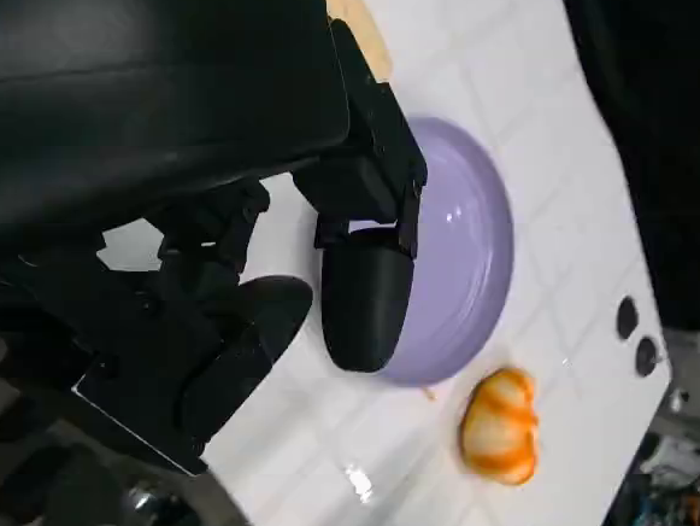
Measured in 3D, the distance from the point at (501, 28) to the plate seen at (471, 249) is 19.9 cm.
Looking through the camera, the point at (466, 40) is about 38.6 cm away.
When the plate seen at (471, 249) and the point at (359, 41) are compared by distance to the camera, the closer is the point at (359, 41).
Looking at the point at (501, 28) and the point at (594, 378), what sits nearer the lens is the point at (501, 28).
